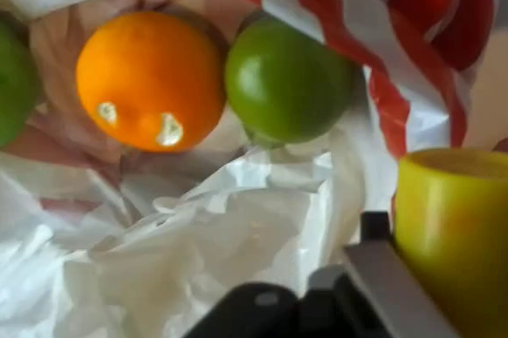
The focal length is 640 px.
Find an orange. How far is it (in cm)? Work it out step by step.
Pixel: (152, 61)
Edge pixels: (150, 11), (150, 151)
Apparent size = 151 - 11 = 140 px
Actual size ≈ 7.1 cm
Distance = focal length * actual size / apparent size = 640 * 7.1 / 140 = 32.5 cm
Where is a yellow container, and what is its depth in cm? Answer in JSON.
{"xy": [477, 199], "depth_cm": 13.1}
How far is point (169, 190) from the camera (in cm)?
40.9
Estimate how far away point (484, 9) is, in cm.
29.2
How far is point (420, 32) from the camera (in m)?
0.29
